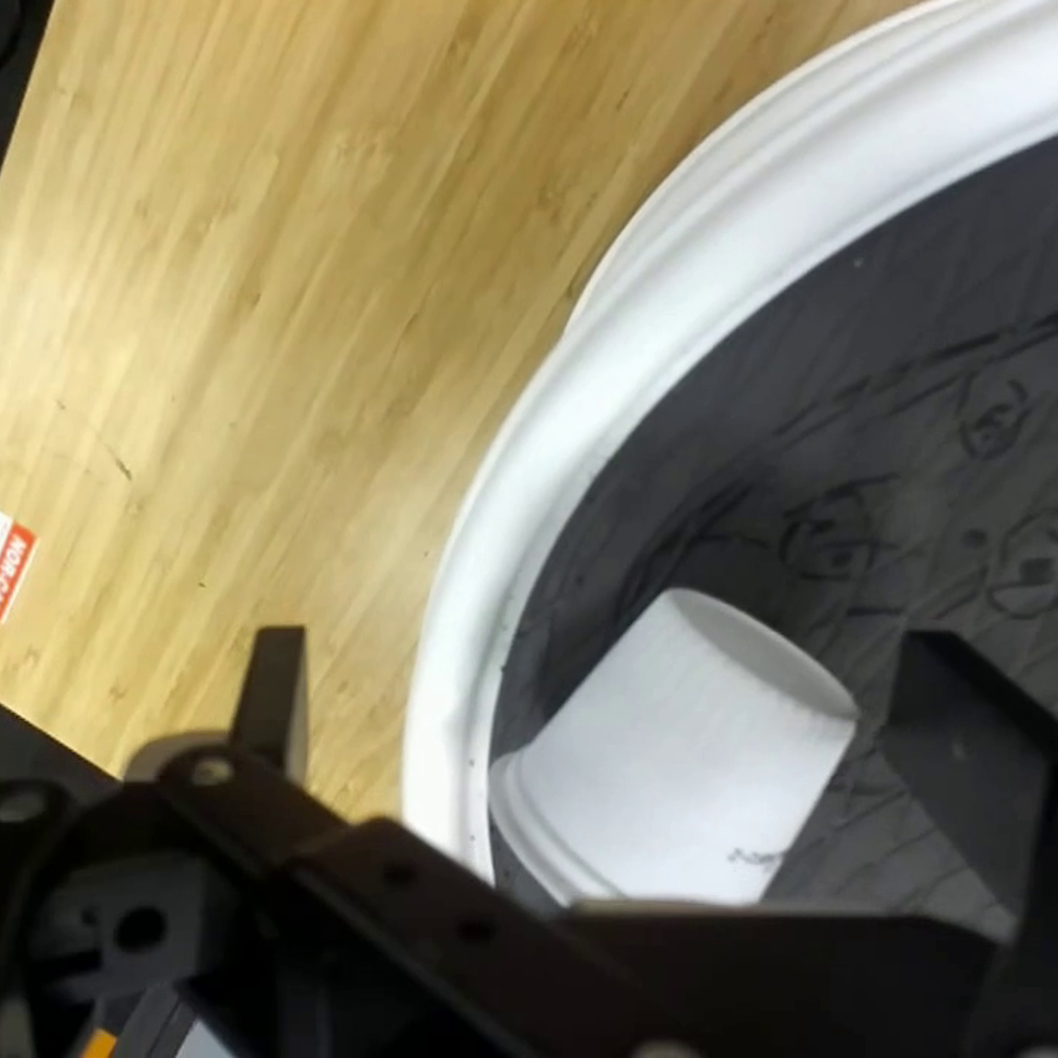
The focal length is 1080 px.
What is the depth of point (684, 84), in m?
0.311
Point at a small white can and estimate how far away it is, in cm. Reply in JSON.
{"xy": [678, 750], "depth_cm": 15.7}
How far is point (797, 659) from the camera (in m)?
0.173
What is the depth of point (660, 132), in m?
0.318
